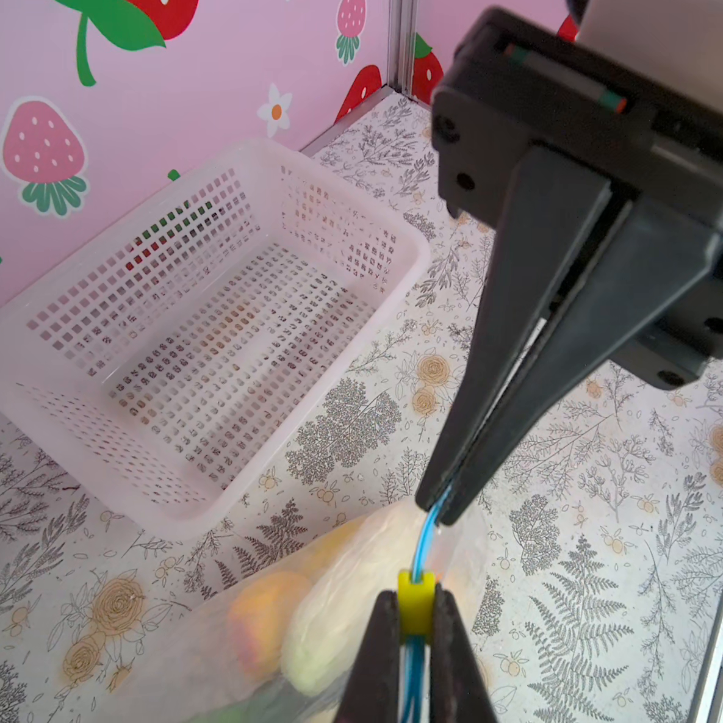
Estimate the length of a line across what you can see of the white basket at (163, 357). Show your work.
Actual size ~ 35.8 cm
Edge pixels: (64, 467), (317, 164)
Size in pixels = sqrt((317 - 64)**2 + (467 - 164)**2) = 395 px
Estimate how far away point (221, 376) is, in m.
0.454
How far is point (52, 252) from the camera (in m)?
0.432
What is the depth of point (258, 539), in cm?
39.5
